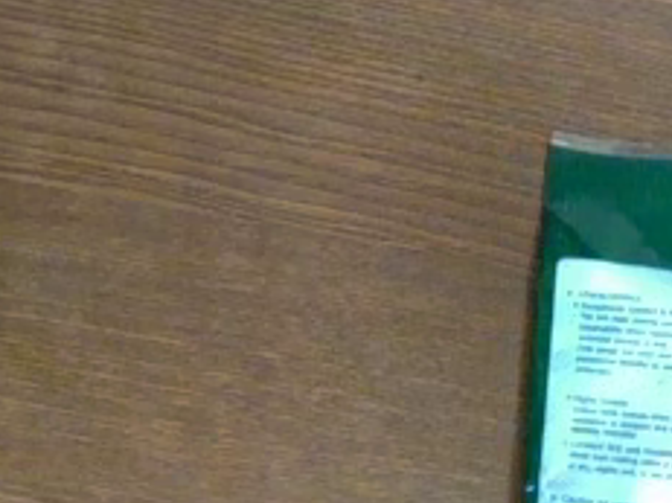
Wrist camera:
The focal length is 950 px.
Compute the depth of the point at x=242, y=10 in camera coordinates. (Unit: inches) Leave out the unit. 13.0
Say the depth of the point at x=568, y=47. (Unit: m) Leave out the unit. 0.341
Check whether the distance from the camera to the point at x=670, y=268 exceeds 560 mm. no
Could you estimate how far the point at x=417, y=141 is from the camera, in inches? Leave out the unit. 13.1
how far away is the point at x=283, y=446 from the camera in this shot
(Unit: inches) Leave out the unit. 12.4
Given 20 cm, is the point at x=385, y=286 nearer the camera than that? no
